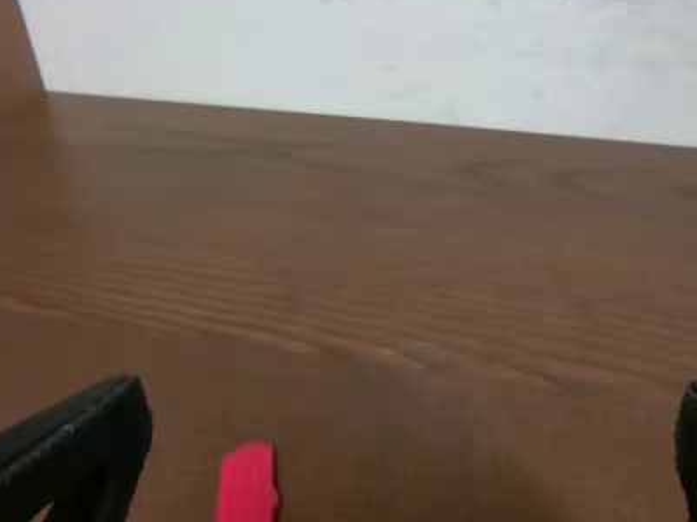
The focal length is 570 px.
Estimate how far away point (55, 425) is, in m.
0.073
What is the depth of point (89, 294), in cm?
37.2
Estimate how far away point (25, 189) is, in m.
0.487
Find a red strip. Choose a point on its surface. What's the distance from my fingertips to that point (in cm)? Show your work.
Where the fingertips would meet: at (402, 409), depth ≈ 9.5 cm
Red strip: at (247, 489), depth ≈ 25.0 cm
Forward = object depth - fingertip depth = 25.0 - 9.5 = 15.5 cm
Right of the fingertips ≈ -7.1 cm
Down from the fingertips ≈ 9.1 cm
Total distance = √(forward² + right² + down²) = √(15.5² + (-7.1)² + 9.1²) = 19.3 cm
